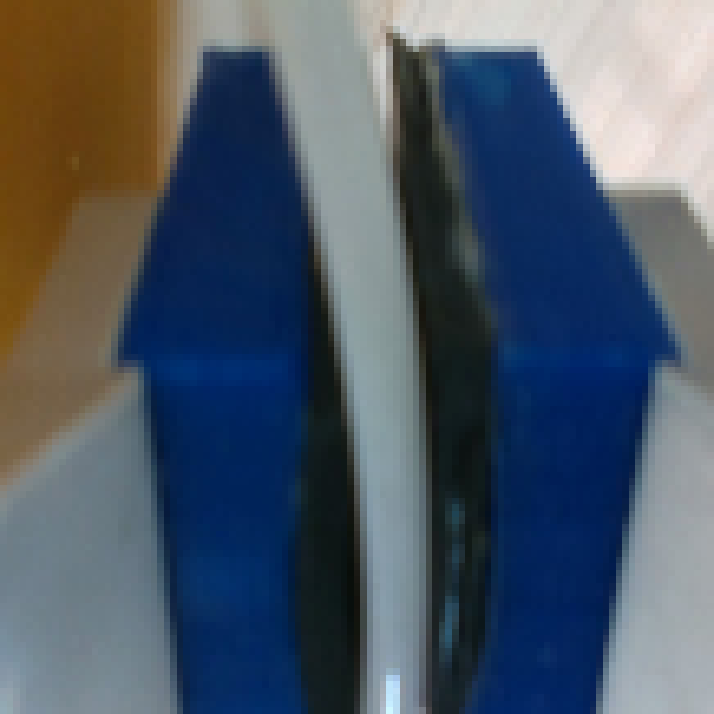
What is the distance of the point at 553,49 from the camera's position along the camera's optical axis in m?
0.297

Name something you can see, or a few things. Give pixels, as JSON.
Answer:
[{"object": "bowl", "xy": [363, 350]}]

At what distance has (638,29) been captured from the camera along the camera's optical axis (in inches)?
11.62

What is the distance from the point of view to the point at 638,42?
11.68 inches

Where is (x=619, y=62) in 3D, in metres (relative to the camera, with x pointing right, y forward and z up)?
(0.095, 0.299, 0.080)

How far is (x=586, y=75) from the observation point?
0.300 meters

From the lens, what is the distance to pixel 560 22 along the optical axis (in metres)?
0.294

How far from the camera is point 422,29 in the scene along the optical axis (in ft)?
0.965

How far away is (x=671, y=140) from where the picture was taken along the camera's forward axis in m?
0.309

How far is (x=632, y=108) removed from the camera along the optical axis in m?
0.305
